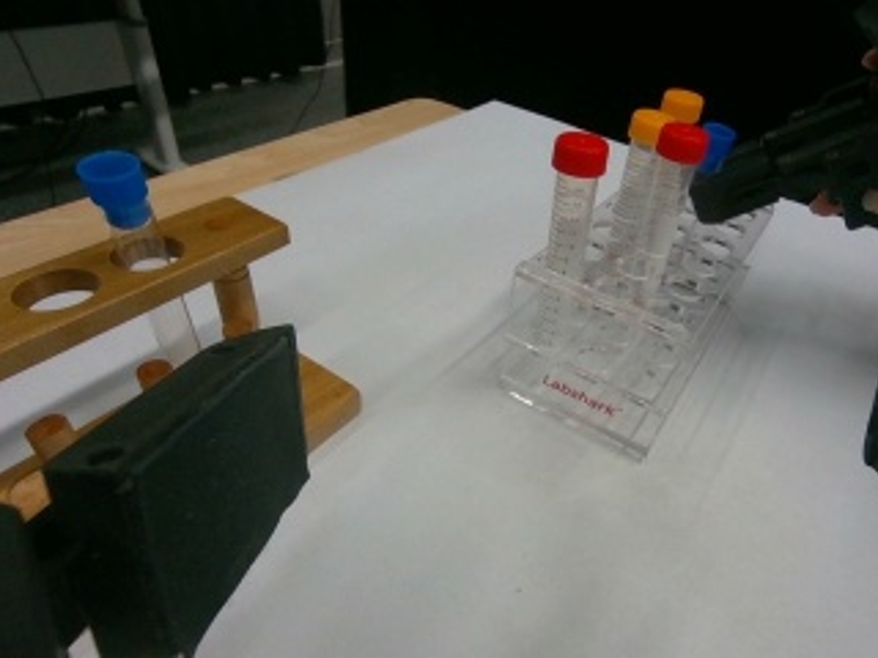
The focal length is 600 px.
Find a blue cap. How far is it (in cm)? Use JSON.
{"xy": [111, 174], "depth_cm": 17.6}
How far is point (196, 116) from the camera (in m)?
2.034
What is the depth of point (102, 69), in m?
1.465
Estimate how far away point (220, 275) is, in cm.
21.5
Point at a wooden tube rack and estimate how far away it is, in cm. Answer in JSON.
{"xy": [220, 234], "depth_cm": 22.1}
